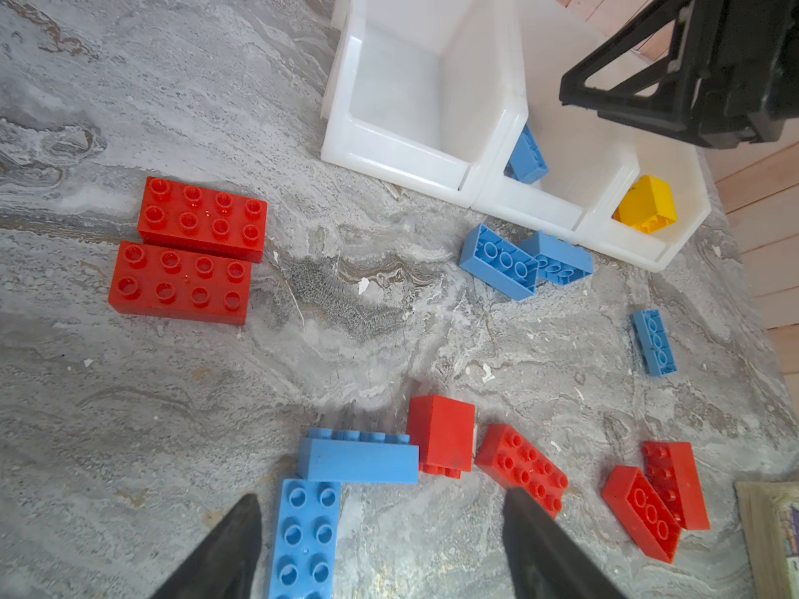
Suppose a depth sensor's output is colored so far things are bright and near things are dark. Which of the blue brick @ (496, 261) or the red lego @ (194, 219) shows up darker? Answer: the red lego
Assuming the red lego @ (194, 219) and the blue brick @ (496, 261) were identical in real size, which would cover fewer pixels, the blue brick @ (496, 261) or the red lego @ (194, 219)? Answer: the blue brick
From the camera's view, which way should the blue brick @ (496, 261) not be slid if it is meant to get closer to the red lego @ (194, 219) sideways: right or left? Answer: right
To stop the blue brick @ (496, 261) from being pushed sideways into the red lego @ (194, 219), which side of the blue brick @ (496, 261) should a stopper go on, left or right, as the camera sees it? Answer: left
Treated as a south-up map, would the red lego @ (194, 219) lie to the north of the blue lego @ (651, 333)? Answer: no
